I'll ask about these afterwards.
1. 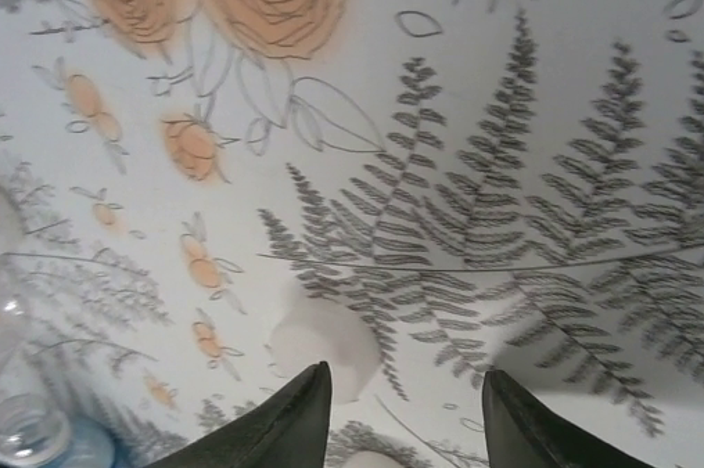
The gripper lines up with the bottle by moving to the left.
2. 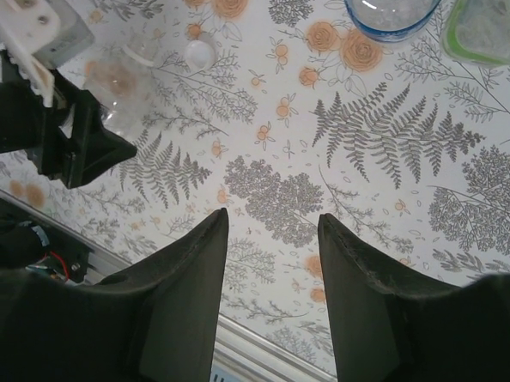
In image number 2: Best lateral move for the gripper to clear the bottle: left.
